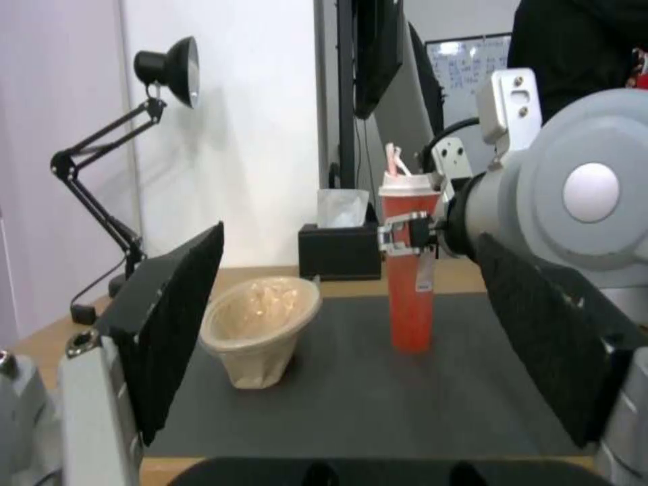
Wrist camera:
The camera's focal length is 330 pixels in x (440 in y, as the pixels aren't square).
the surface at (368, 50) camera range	0.96 m.
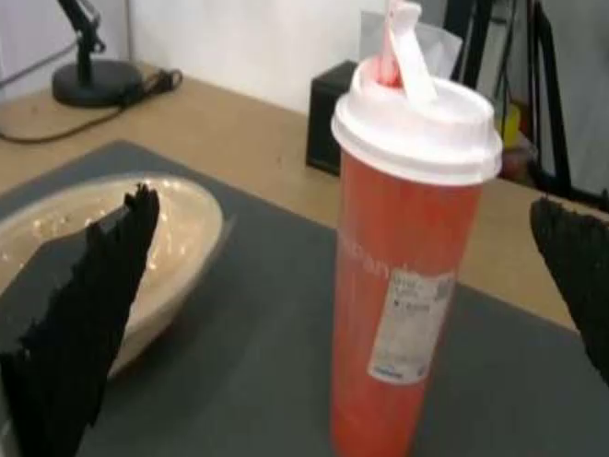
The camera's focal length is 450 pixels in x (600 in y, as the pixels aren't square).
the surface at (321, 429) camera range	0.33 m.
